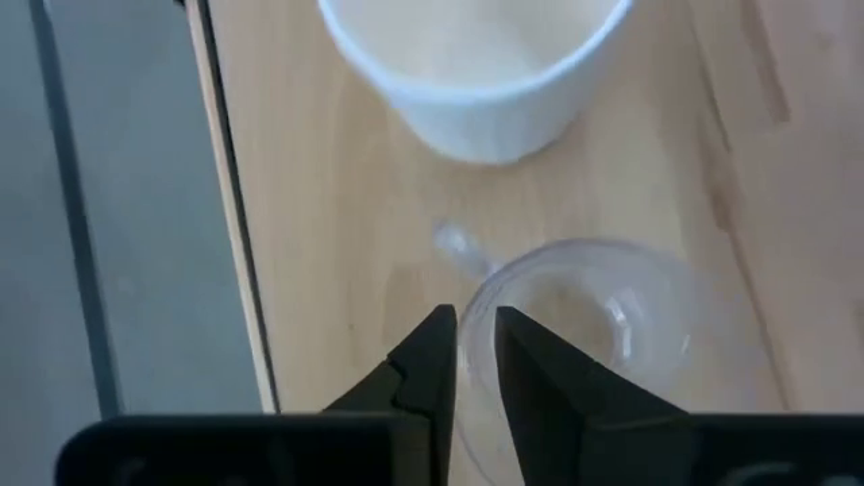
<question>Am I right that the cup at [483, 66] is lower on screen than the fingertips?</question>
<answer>no</answer>
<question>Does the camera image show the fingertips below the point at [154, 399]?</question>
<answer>no</answer>
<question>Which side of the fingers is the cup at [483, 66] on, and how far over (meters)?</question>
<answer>right: 0.011 meters</answer>
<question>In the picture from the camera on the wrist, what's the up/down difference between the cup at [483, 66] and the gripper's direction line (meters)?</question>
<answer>up: 0.065 meters</answer>
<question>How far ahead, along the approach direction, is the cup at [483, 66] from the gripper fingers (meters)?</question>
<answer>0.118 meters</answer>
